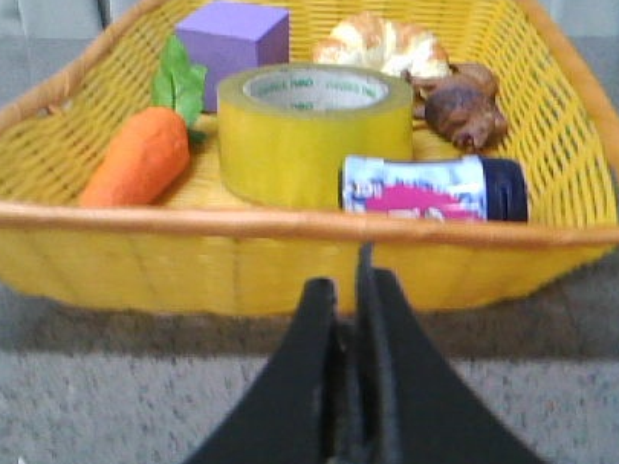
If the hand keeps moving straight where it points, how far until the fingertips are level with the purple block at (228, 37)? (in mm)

379 mm.

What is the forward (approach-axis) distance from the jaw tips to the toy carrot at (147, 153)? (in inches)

10.4 in.

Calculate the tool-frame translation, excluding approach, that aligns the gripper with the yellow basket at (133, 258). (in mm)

79 mm to the left, 71 mm down.

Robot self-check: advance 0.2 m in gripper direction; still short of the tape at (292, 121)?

Yes.

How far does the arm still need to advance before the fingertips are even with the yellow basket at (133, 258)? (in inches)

5.6 in.

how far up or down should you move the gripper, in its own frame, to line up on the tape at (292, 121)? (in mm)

57 mm down.

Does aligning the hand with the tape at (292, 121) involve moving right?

No.

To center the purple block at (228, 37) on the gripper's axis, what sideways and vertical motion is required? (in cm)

7.7 cm to the left, 4.6 cm down.

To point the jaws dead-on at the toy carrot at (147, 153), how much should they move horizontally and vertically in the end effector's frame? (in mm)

104 mm to the left, 80 mm down.

